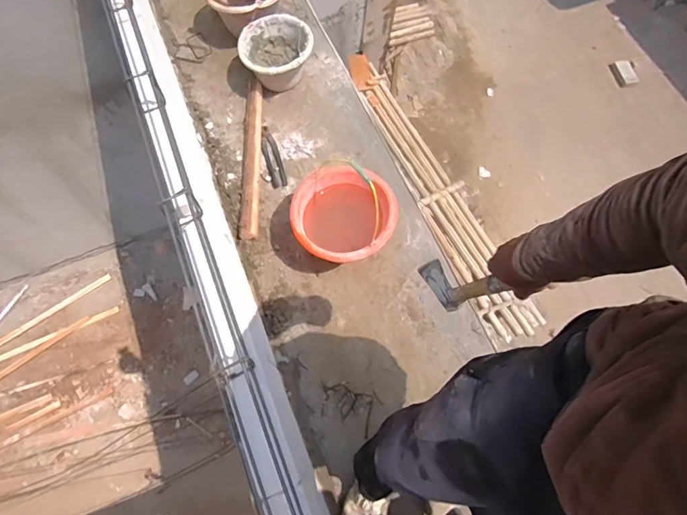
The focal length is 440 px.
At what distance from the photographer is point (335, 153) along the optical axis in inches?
57.51

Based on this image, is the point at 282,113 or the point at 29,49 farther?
the point at 29,49

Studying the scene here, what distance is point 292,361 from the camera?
1.223m

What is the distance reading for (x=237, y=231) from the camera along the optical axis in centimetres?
133.4

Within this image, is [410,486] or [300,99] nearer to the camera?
[410,486]

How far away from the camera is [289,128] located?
1486 millimetres

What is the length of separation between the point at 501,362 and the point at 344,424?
2.218 ft

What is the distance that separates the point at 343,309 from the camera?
51.22 inches

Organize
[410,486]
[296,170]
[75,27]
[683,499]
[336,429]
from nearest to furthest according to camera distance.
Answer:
[683,499], [410,486], [336,429], [296,170], [75,27]

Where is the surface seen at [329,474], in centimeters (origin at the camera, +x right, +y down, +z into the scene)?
(-3.9, 55.0, 113.3)

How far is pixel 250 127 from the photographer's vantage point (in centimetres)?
140.7

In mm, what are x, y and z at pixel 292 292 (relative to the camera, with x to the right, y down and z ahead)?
(-154, 104, 1301)

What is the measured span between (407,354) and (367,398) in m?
0.166

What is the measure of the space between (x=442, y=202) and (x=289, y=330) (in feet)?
5.836

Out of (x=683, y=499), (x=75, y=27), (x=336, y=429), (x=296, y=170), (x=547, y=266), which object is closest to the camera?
(x=683, y=499)

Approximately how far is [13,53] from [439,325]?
252.5 centimetres

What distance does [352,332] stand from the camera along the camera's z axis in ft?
4.202

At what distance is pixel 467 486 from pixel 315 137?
115.5 centimetres

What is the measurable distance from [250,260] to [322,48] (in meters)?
0.866

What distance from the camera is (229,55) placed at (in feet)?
5.260

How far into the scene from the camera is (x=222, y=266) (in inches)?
46.15

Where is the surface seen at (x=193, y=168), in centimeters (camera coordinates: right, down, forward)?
(-46.4, -27.7, 130.9)

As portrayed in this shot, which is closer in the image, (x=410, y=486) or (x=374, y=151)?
(x=410, y=486)
